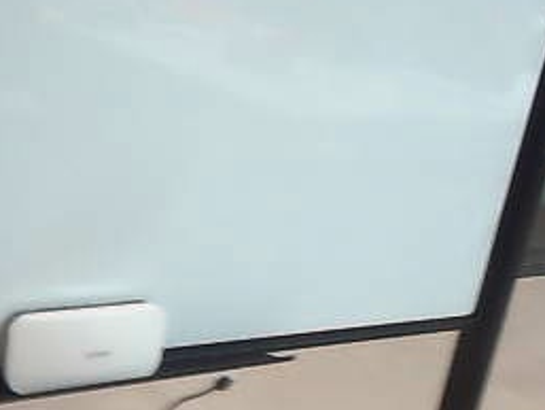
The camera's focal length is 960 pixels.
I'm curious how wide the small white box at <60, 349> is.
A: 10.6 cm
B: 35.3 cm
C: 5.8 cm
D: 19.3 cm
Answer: C
